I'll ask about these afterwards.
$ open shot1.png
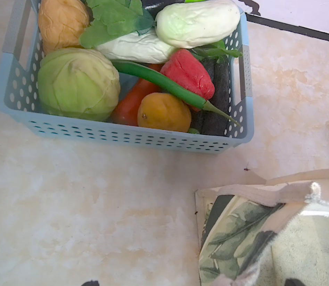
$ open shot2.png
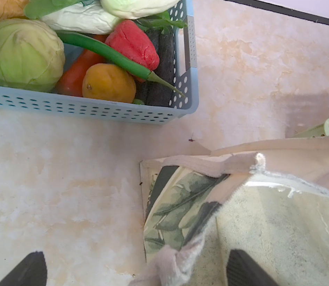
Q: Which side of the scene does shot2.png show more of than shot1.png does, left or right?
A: Right.
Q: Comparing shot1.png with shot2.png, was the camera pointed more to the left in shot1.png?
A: Yes.
